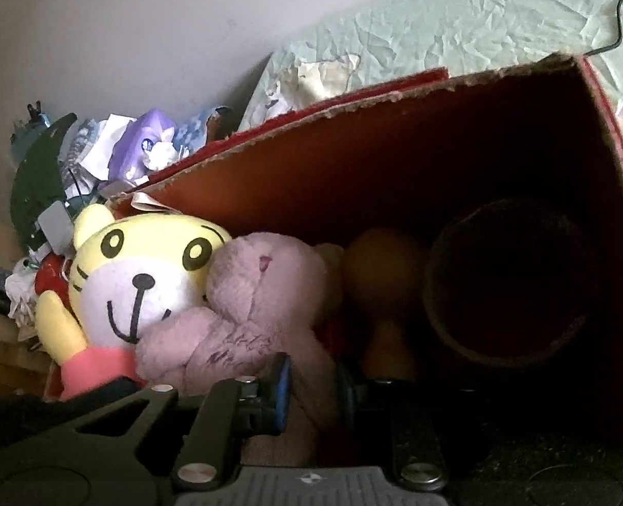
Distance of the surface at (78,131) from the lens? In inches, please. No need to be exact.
About 23 in
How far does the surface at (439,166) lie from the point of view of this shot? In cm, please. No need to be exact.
About 15 cm
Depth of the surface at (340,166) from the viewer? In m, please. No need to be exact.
About 0.17 m
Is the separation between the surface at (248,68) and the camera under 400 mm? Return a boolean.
False
